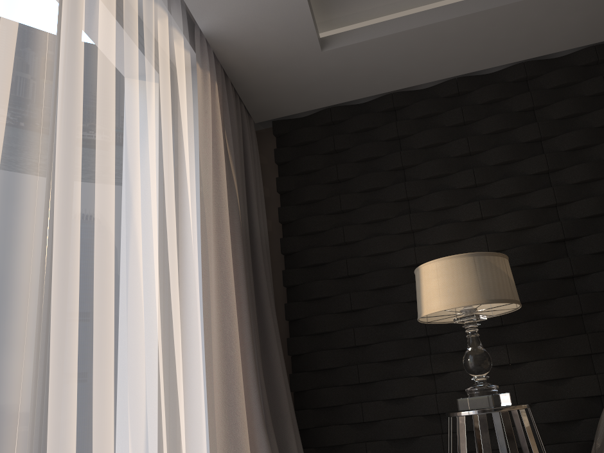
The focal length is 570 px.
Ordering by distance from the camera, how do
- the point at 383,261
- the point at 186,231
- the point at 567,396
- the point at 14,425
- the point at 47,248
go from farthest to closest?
1. the point at 383,261
2. the point at 567,396
3. the point at 186,231
4. the point at 47,248
5. the point at 14,425

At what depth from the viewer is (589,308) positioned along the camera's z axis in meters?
2.72

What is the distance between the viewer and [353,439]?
2.99m

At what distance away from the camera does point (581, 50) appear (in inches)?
122

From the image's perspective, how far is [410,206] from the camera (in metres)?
3.25

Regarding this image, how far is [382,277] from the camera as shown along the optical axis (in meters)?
3.14

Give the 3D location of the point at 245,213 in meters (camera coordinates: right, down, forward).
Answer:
(-0.30, -0.07, 3.15)

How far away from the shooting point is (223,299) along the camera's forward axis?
257cm

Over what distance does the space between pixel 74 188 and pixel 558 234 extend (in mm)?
2361

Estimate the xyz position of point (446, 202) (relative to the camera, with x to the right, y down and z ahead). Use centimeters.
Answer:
(81, -14, 313)

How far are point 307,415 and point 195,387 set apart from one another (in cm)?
103

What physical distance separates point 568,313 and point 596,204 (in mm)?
600

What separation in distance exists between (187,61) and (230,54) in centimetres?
39

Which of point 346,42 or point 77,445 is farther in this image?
point 346,42

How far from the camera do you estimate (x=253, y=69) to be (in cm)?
316

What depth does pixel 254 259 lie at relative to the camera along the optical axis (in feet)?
10.3

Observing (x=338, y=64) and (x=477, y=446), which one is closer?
(x=477, y=446)

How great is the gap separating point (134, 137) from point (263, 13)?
3.76 ft

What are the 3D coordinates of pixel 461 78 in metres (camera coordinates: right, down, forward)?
(0.96, -0.89, 3.31)

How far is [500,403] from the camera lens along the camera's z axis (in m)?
2.28

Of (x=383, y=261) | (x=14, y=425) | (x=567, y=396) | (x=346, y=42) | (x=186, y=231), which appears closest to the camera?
(x=14, y=425)

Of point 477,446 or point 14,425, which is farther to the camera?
point 477,446

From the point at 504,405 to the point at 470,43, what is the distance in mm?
1907
